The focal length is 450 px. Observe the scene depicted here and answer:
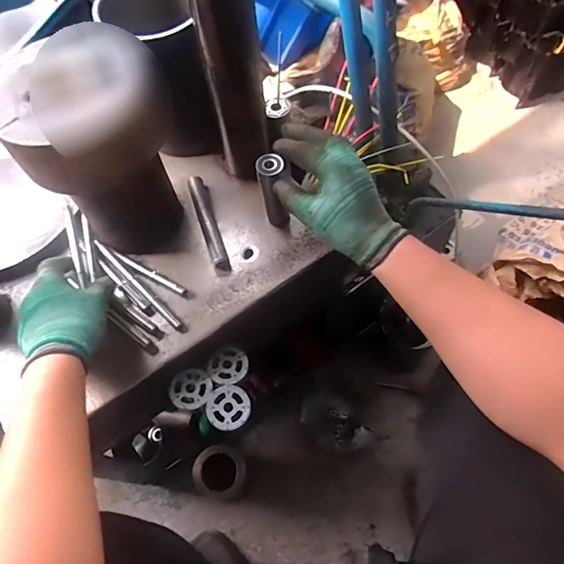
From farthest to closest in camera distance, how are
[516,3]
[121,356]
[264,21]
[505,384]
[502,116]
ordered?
[502,116] → [516,3] → [264,21] → [121,356] → [505,384]

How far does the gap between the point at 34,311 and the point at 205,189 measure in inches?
10.70

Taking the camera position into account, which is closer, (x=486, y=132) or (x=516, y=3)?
(x=516, y=3)

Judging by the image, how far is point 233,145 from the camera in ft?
1.938

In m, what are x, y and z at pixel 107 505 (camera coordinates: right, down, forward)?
(-0.337, 0.429, 0.855)

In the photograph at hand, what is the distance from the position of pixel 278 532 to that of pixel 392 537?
0.686 feet

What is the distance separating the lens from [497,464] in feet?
1.534

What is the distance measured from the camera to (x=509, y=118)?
1318 mm

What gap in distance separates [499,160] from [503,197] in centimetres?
9.6

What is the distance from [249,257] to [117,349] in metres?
0.194

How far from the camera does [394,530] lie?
807 mm

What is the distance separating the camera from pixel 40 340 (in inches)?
16.93

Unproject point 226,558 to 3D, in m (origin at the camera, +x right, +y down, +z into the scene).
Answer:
(-0.095, 0.472, 0.755)

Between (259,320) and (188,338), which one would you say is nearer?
(188,338)

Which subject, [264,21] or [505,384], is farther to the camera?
[264,21]

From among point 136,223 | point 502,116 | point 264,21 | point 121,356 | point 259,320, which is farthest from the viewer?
point 502,116

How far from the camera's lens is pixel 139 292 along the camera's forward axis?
1.799 feet

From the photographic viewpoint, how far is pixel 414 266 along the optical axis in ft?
1.422

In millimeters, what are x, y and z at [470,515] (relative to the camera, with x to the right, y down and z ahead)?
(208, 257, 485)

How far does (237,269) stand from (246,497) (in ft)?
1.645

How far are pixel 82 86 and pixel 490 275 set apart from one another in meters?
0.764

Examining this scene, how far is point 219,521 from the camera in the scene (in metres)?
0.835

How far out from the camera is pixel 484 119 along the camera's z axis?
1.377 m
